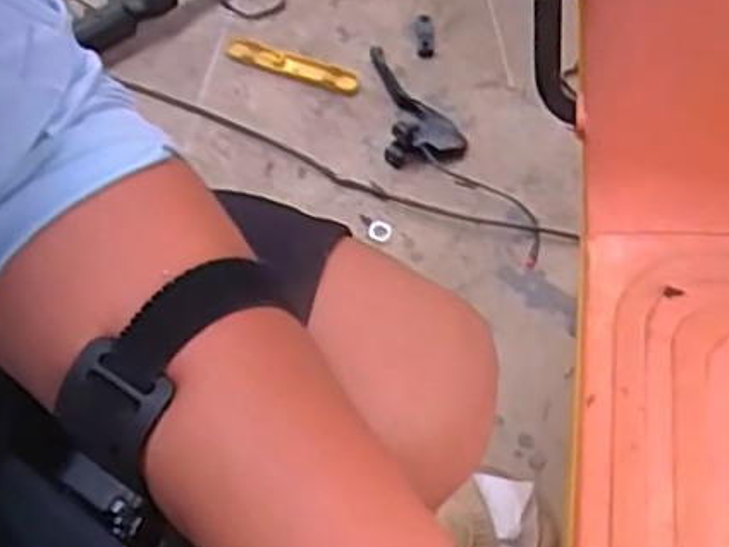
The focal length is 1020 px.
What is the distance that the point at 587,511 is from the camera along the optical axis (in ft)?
2.136

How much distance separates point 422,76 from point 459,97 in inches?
1.73

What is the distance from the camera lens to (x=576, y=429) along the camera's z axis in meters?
0.683

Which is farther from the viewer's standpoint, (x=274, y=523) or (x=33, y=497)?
(x=33, y=497)

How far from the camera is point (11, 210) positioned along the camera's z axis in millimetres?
335

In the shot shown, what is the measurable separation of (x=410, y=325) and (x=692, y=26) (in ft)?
1.134

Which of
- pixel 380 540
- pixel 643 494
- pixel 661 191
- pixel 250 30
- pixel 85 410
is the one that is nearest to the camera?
pixel 380 540

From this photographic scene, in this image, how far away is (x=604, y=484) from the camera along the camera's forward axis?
2.151 ft

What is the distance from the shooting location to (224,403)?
0.297 metres

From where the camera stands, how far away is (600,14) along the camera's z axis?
2.117ft

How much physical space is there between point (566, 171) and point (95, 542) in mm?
791

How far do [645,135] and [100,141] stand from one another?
45.0 centimetres

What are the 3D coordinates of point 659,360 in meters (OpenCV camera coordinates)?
(0.200, 0.059, 0.687)

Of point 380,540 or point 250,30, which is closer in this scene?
point 380,540

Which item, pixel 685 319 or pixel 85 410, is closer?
pixel 85 410

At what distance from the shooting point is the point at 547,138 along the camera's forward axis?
104.2 cm

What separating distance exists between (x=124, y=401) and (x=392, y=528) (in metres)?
0.090

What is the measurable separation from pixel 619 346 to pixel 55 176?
0.474 m

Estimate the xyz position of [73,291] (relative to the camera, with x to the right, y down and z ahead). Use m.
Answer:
(-0.097, 0.006, 0.338)

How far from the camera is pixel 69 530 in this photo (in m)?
0.316

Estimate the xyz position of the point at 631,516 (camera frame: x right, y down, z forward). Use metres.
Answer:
(0.171, 0.155, 0.641)

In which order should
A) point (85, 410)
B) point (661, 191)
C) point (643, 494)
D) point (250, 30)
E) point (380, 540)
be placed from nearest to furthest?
point (380, 540)
point (85, 410)
point (643, 494)
point (661, 191)
point (250, 30)

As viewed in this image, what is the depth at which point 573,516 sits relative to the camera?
0.661 metres
